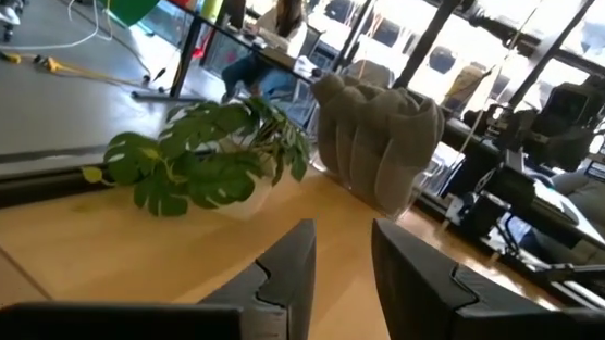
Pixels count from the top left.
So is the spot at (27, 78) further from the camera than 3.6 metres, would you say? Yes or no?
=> no
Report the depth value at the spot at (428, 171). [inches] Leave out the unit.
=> 25.0
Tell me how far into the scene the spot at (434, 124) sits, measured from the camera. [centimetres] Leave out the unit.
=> 55.7
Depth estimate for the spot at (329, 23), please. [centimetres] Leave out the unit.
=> 344.2
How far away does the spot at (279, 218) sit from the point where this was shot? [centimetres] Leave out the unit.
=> 45.7
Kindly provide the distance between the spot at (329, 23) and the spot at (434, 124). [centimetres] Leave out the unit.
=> 318.9
